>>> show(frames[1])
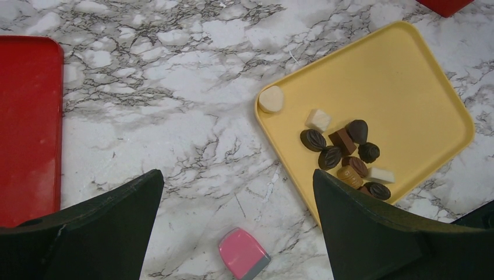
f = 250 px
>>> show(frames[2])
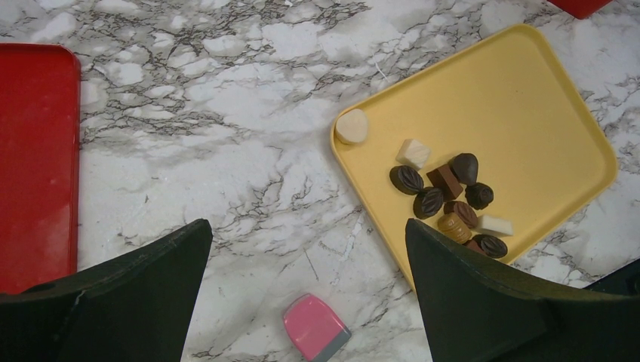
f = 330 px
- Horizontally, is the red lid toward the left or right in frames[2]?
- Left
